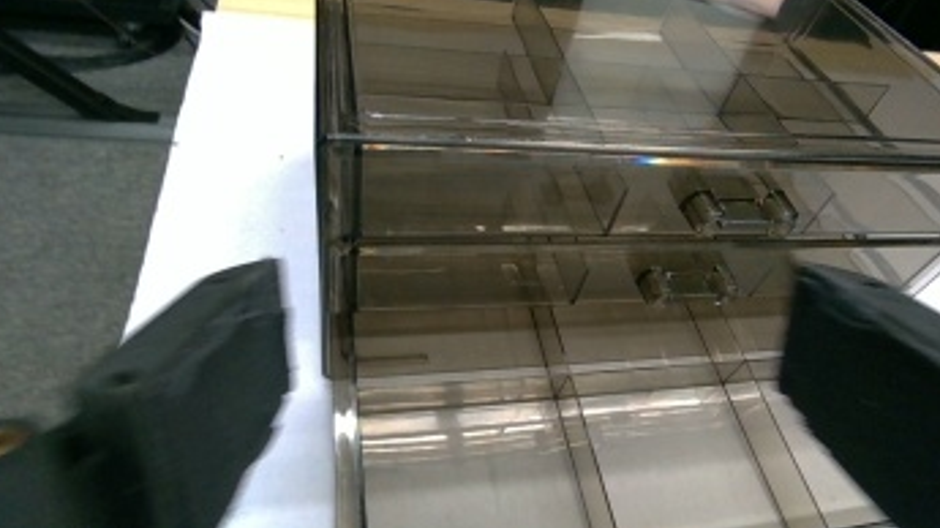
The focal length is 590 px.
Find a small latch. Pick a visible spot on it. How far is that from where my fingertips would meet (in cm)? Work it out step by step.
Where the fingertips would meet: at (546, 325), depth ≈ 11.4 cm
Small latch: at (734, 216), depth ≈ 17.0 cm
Ahead = object depth − fingertip depth = 17.0 − 11.4 = 5.6 cm
Right of the fingertips ≈ 5.9 cm
Down from the fingertips ≈ -2.8 cm
Straight-line distance = √(ahead² + right² + down²) = √(5.6² + 5.9² + (-2.8)²) = 8.6 cm
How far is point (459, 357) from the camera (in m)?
0.22
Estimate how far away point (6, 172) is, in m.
1.02
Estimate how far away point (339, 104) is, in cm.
14.1
